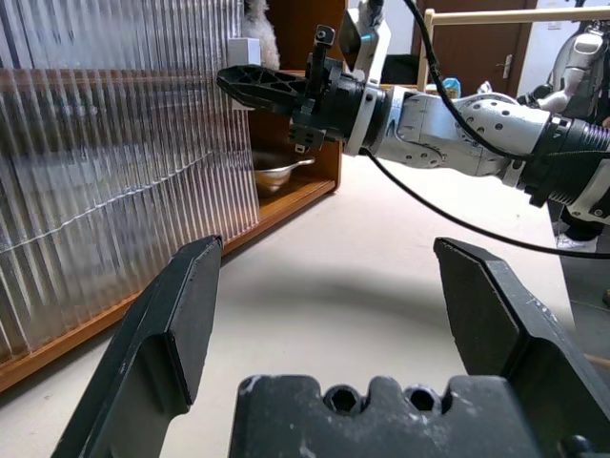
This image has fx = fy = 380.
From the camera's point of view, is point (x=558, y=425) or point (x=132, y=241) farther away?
point (x=132, y=241)

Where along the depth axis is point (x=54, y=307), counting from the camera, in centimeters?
21.7 centimeters

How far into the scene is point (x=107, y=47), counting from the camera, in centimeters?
21.5 centimeters

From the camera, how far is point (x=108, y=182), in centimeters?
23.0 centimeters

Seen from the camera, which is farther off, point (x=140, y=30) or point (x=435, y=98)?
point (x=435, y=98)

